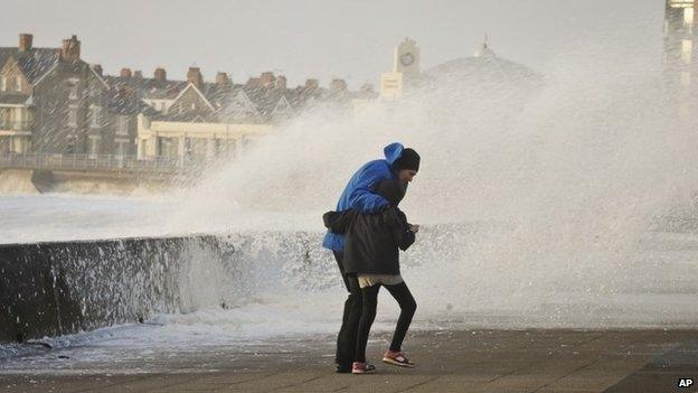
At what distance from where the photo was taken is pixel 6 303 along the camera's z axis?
13.3 metres

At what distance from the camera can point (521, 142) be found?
42.7m

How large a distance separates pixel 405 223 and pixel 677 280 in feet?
42.3

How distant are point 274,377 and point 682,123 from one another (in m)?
41.0

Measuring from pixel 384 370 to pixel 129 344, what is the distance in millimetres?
2863

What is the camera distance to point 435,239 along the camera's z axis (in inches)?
1081

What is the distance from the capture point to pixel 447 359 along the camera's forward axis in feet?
42.1

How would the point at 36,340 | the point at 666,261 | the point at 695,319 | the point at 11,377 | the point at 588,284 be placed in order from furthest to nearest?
the point at 666,261, the point at 588,284, the point at 695,319, the point at 36,340, the point at 11,377

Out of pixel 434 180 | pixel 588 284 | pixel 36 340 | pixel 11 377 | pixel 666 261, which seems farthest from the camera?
pixel 434 180

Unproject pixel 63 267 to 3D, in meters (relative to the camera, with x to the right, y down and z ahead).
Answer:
(-2.33, 0.57, 14.51)

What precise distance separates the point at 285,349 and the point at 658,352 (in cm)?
282

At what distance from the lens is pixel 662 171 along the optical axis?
45594 mm

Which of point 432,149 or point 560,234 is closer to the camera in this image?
point 560,234

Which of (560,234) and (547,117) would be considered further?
(547,117)

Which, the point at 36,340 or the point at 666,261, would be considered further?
the point at 666,261

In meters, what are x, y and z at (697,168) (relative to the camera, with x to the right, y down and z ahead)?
(10.22, -0.82, 52.16)

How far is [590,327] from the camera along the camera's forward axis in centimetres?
1600

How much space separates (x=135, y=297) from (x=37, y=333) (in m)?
2.21

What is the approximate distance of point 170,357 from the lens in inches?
510

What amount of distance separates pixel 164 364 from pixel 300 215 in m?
24.9

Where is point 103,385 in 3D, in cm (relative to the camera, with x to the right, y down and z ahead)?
(-152, 117, 1098)

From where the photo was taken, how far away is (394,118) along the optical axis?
44.8 meters

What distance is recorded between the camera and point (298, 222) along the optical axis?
33562mm
